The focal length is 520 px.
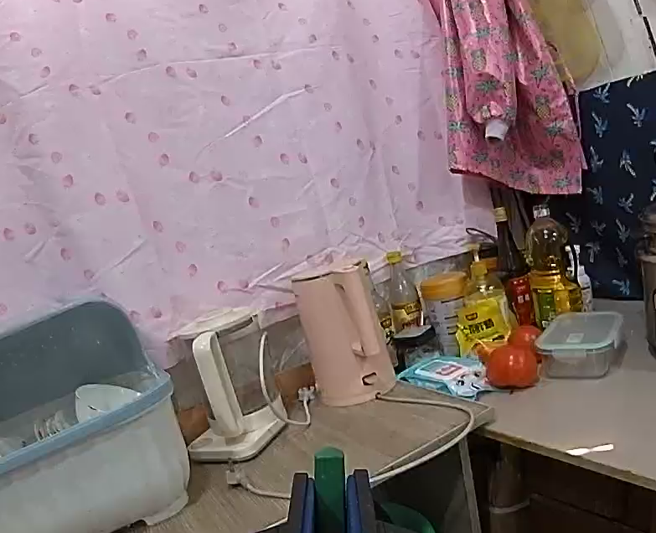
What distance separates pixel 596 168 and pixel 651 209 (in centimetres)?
37.2

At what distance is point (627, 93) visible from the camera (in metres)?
0.960

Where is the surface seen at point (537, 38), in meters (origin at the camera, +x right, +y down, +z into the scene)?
(0.468, -0.544, 1.048)

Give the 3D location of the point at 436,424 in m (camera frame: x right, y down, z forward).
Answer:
(0.166, 0.236, 0.749)

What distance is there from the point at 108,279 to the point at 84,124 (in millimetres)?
284

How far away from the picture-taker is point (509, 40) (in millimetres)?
1055

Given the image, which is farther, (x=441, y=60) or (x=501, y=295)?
(x=441, y=60)

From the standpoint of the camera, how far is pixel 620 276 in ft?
3.835

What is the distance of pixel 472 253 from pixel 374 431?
23.21 inches

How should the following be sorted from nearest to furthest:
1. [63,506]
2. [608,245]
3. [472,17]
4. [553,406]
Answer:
1. [63,506]
2. [553,406]
3. [472,17]
4. [608,245]

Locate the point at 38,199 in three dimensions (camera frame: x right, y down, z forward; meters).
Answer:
(-0.496, -0.135, 0.800)

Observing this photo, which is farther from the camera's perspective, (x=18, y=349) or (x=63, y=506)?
(x=18, y=349)

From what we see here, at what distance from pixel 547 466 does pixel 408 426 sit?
11.03 inches

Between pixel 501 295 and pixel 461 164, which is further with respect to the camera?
pixel 461 164

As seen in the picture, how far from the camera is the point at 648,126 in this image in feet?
3.075

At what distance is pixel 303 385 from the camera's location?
1023 millimetres

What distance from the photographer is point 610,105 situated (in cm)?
100.9

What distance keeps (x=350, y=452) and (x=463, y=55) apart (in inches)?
34.59

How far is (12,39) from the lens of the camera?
76.2cm

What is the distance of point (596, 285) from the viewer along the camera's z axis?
1246 mm

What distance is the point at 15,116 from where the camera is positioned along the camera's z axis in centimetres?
77.3

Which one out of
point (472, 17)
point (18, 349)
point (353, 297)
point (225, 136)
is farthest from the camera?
point (472, 17)

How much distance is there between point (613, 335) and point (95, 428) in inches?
32.27
